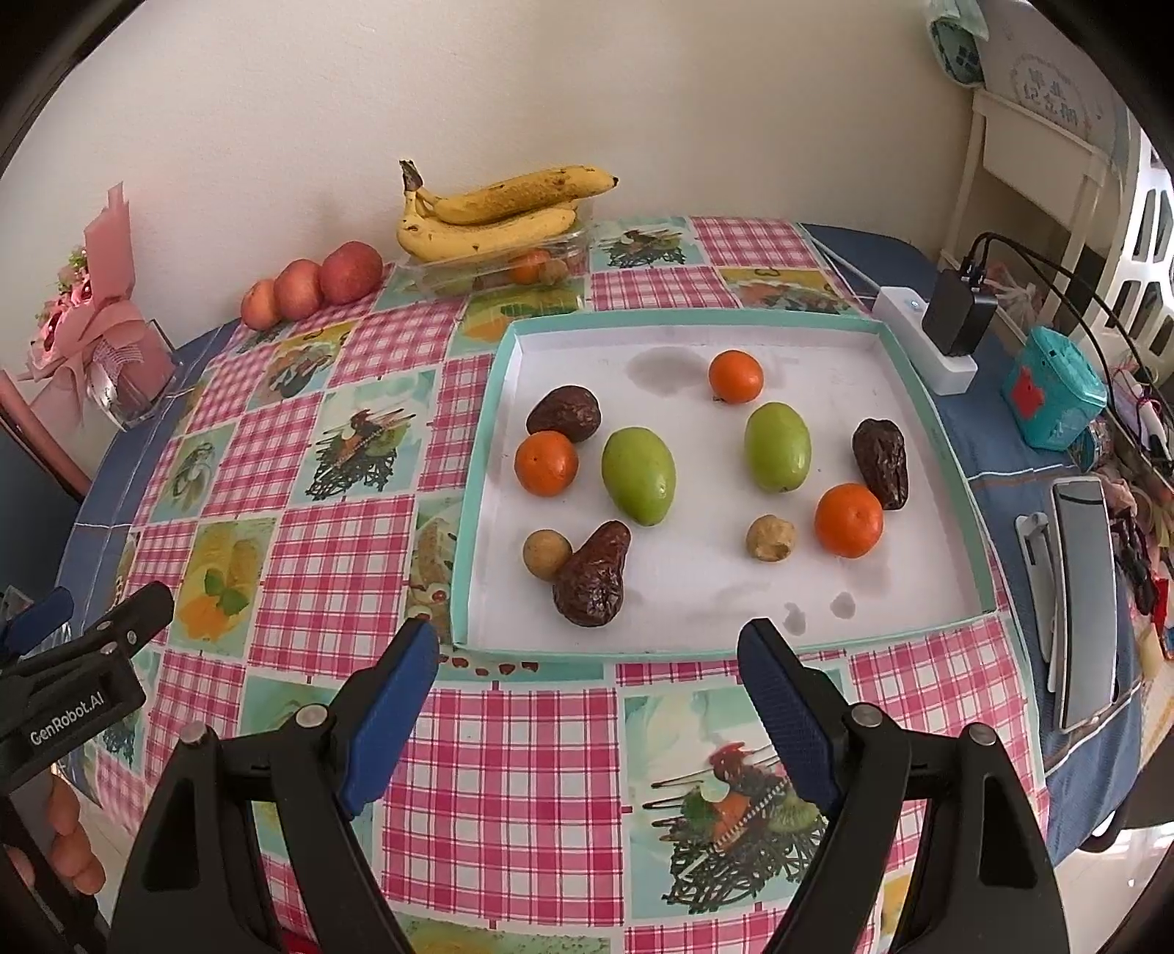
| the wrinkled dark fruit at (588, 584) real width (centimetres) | 2.8 |
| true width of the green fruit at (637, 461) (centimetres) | 3.8 |
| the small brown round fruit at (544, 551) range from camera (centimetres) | 22.0 |
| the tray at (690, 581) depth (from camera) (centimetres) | 22.5 |
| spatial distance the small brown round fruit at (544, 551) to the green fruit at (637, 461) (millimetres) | 65 |
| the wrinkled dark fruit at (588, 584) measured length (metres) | 0.049 |
